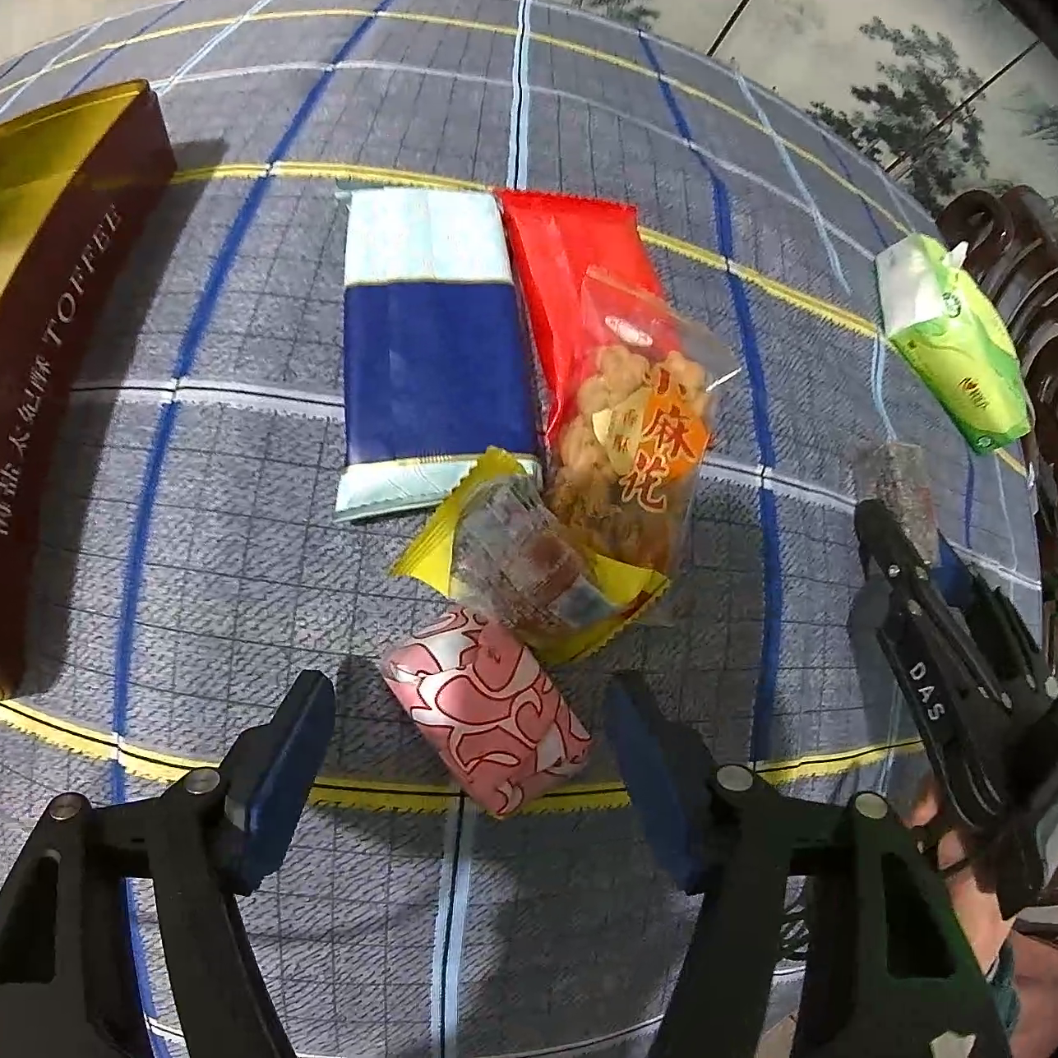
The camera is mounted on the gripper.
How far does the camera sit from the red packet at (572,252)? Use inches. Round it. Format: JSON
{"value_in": 6}

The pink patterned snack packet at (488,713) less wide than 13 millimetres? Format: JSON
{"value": false}

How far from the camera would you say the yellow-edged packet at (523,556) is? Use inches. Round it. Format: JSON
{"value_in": 4}

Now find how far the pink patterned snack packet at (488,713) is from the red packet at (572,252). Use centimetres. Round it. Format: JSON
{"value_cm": 15}

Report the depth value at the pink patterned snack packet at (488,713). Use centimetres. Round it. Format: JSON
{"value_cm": 11}

